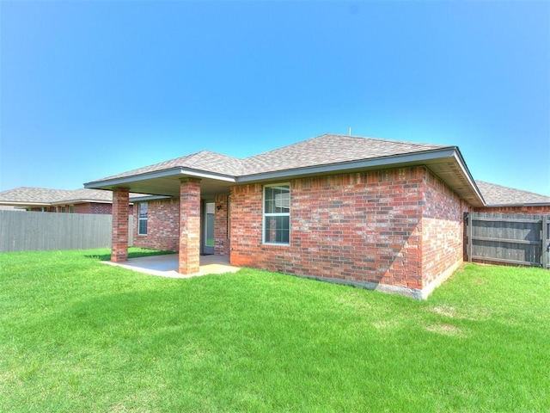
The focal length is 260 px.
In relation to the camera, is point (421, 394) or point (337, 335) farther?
point (337, 335)

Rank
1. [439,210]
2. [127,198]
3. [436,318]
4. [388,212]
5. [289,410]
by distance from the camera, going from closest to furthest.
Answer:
[289,410]
[436,318]
[388,212]
[439,210]
[127,198]

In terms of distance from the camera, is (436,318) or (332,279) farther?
(332,279)

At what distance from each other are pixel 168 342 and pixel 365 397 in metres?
2.42

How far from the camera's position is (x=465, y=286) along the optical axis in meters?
6.71

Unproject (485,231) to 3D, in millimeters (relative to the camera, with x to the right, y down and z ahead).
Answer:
(8419, 1012, 10469)

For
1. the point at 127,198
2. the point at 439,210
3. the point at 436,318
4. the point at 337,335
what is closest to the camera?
the point at 337,335

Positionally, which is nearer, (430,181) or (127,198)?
(430,181)

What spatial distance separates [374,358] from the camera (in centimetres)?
299

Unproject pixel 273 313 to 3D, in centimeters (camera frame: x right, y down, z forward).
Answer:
(-2, 178, 437)

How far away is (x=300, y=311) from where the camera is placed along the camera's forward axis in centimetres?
451

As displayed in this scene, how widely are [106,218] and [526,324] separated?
18.5 metres

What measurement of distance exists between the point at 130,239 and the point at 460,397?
708 inches

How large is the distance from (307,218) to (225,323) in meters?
3.60

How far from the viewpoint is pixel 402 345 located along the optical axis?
11.0 ft

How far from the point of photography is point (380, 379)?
257 centimetres

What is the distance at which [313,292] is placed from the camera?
5488mm

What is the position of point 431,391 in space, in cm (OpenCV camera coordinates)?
(145, 171, 243)

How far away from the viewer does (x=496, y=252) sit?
10195mm

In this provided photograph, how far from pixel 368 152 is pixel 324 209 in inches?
66.3

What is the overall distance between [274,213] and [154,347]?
16.1 ft

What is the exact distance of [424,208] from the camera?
17.7ft

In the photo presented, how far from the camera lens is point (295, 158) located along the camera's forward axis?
7.59 metres
